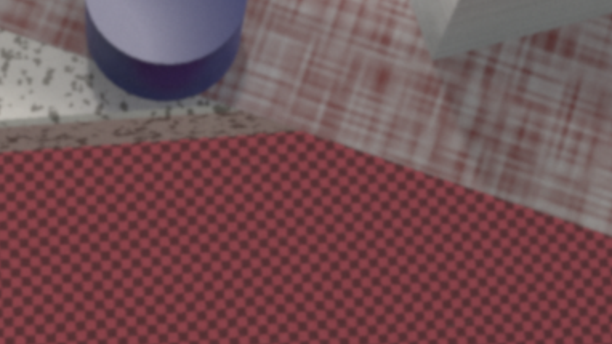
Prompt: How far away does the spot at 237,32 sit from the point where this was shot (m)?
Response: 0.63 metres.

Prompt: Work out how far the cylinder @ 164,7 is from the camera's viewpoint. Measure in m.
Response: 0.62 metres.

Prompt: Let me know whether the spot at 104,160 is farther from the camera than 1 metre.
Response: Yes.

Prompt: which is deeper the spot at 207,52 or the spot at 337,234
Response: The spot at 337,234.

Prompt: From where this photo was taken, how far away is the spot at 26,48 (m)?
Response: 0.65 metres.

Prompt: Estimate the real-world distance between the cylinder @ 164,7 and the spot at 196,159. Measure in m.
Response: 0.98 metres.

